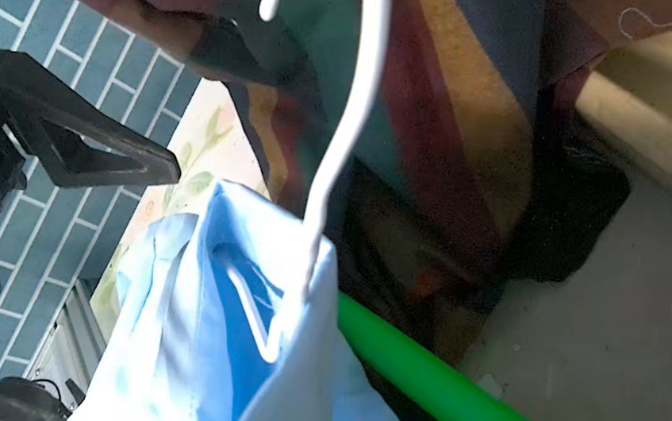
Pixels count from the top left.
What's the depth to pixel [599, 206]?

It's 11.2 inches away.

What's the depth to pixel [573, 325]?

It's 11.4 inches away.

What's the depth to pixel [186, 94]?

It's 28.8 inches away.

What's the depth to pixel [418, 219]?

It's 11.7 inches away.

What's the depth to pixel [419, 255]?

It's 11.9 inches away.

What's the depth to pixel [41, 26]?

It's 23.4 inches away.

